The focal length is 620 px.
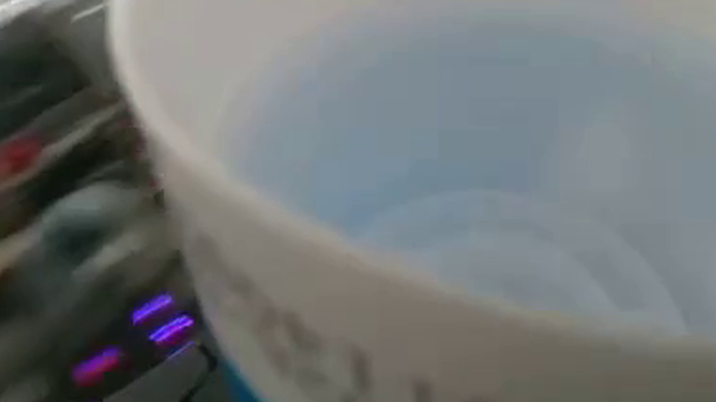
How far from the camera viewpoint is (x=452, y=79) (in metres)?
0.128

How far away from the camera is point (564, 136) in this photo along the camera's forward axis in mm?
132

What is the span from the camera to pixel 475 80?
5.08 inches

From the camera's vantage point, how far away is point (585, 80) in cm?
12.8

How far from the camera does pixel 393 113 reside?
0.127 meters

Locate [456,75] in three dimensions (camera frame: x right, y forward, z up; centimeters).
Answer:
(2.1, 12.8, 2.7)

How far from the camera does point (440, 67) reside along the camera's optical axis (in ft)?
0.417

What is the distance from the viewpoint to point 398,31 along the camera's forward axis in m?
0.122

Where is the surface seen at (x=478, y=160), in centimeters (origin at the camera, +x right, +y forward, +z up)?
(2.7, 13.5, 0.9)

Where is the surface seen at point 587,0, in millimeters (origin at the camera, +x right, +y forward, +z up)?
(47, 123, 41)

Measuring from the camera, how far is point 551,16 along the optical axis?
0.125 metres

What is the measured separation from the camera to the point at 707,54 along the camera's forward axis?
0.384 ft
